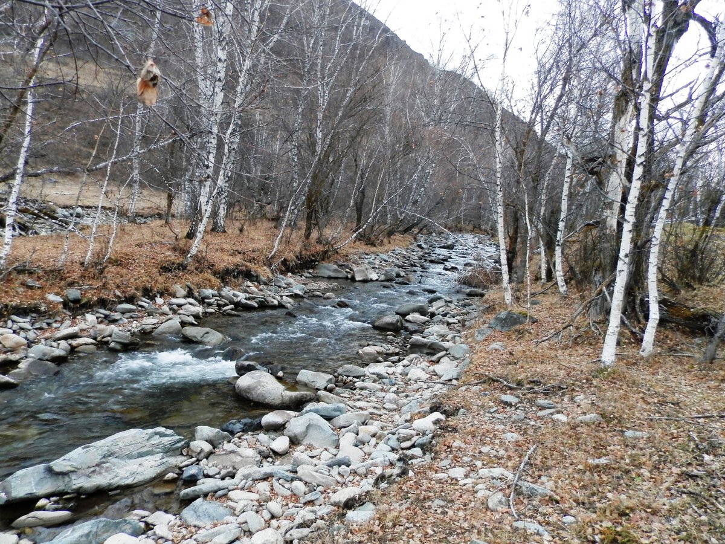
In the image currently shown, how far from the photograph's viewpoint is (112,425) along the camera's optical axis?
16.7 ft

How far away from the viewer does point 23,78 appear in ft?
19.9

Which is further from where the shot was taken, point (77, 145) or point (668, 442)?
point (77, 145)

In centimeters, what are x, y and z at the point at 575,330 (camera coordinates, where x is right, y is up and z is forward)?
(383, -105, 735)

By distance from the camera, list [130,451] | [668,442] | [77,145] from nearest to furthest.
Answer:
[668,442]
[130,451]
[77,145]

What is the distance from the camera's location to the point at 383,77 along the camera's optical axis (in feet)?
59.9

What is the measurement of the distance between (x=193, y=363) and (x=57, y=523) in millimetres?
3721

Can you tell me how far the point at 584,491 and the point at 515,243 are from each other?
1013 centimetres

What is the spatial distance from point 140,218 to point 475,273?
54.7 feet

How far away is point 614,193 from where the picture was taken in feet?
24.3

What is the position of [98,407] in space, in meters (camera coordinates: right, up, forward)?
(-3.53, -1.81, 5.48)

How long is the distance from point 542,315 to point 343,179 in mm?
13082

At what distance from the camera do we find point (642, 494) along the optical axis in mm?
2926

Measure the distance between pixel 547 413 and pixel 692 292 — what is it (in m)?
6.62

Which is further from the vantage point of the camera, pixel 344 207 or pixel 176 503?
pixel 344 207

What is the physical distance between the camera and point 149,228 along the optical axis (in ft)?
49.1

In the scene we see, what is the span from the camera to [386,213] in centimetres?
2173

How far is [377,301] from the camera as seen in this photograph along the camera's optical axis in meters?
12.7

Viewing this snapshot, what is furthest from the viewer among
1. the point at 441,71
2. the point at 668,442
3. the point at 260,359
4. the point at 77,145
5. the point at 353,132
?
the point at 441,71

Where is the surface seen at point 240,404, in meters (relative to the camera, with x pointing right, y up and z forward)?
(-1.77, -1.92, 5.91)

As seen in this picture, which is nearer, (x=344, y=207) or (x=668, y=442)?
(x=668, y=442)

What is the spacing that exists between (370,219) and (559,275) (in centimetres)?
959

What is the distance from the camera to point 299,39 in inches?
610
